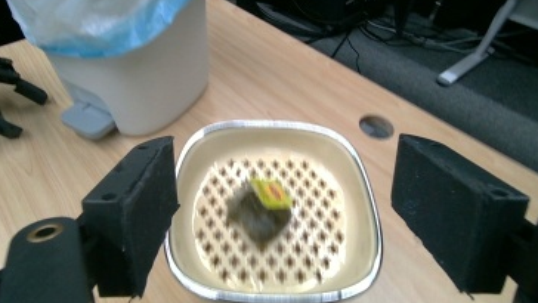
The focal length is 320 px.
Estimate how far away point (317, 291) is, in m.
0.199
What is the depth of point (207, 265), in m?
0.215
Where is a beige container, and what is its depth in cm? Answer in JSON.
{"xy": [133, 90], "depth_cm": 37.3}
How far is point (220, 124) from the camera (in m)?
0.266
